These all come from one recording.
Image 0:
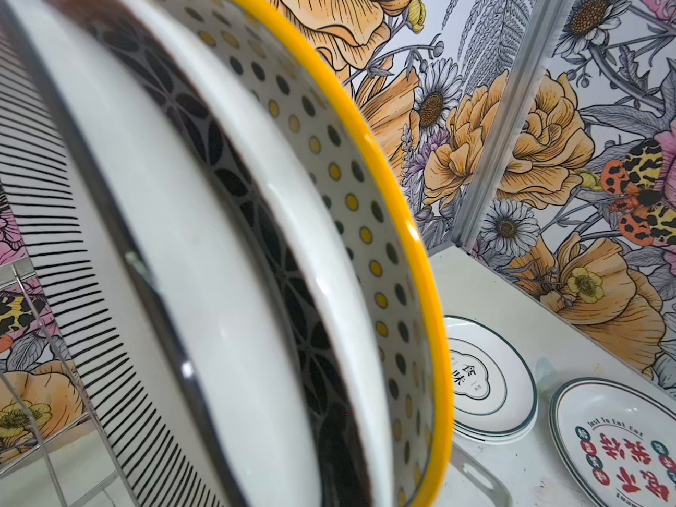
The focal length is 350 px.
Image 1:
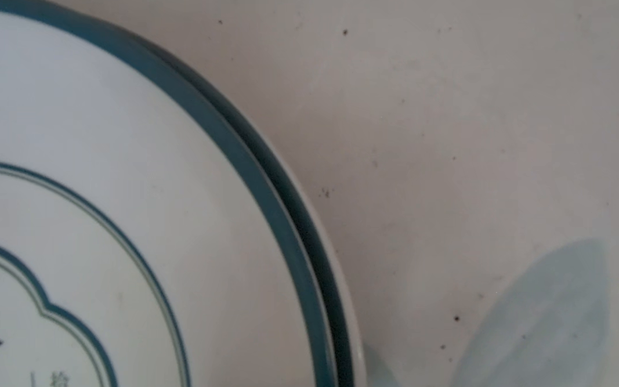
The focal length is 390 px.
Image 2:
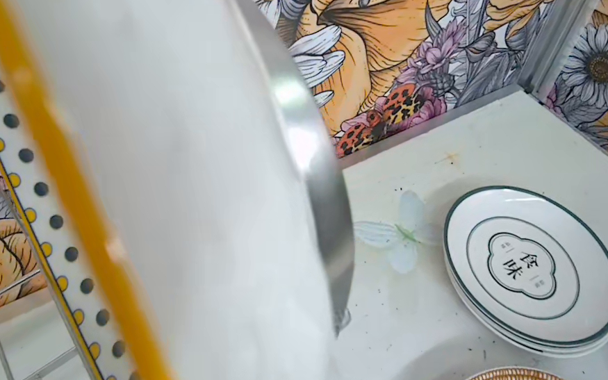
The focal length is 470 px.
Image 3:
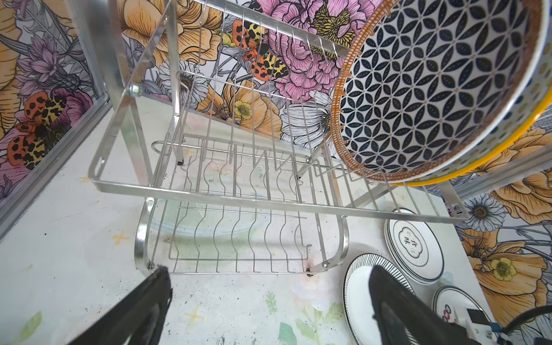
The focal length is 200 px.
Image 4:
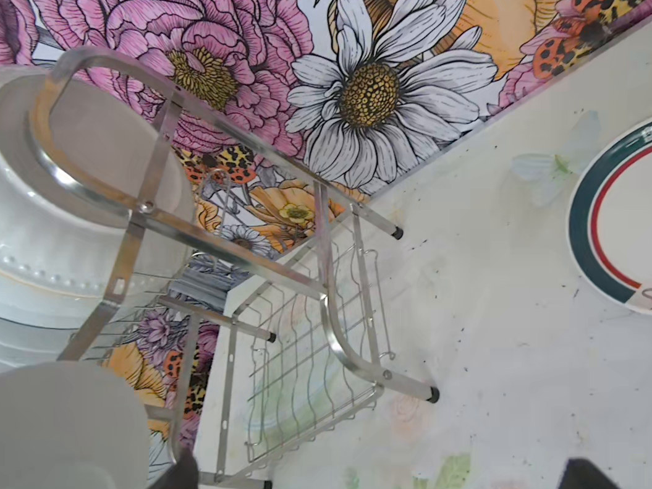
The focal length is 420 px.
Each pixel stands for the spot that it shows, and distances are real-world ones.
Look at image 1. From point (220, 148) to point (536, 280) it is 9 cm.
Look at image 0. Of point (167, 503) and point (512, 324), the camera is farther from point (512, 324).
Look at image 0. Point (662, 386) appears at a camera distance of 66 cm.
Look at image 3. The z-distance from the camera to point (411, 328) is 8 cm.
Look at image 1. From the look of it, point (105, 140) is 9 cm from the camera.
